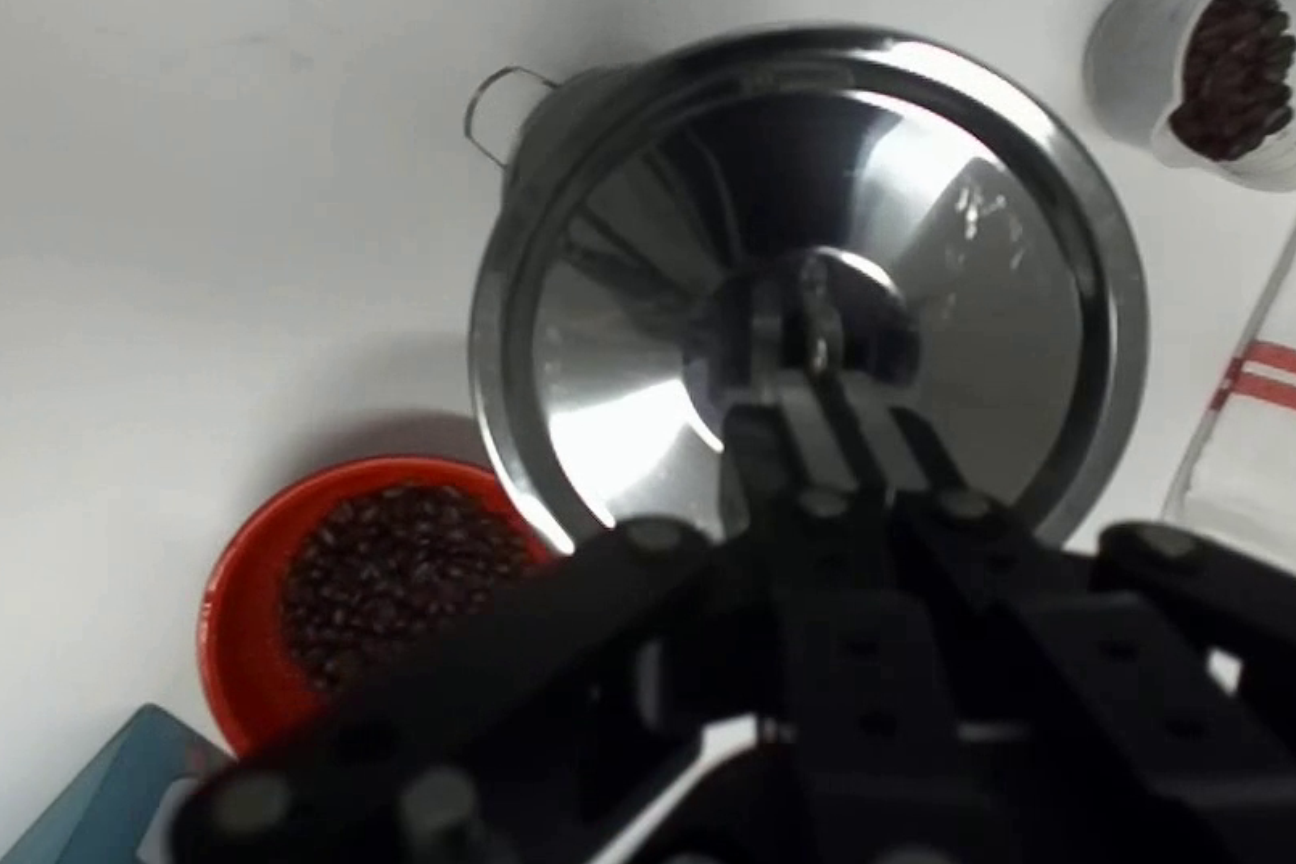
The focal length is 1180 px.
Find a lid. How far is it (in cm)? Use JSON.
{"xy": [786, 152], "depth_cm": 17.8}
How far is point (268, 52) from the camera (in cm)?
46.3
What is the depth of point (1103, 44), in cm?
46.4
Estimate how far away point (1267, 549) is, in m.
0.535
